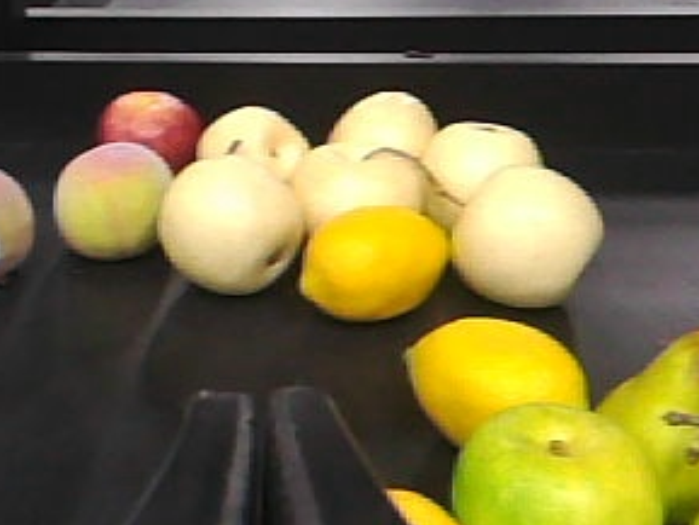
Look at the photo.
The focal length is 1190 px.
Question: Depth to the spot at pixel 22,298, please. Use inches. Number only.
Answer: 28.2

Question: Depth to the spot at pixel 598,25, please. Use inches. Number only.
Answer: 39.0

Question: Depth to the spot at pixel 39,458, please. Use inches. Number only.
Answer: 22.8

Question: Depth to the spot at pixel 678,20, please. Use inches. Number only.
Answer: 38.9

Question: Depth to the spot at pixel 107,226, please. Use inches. Number only.
Answer: 28.9

Question: Depth to the spot at pixel 165,93, please. Use inches. Number only.
Answer: 36.0

Question: Less than 23 inches from the camera: is that where the spot at pixel 274,102 is?
Answer: no

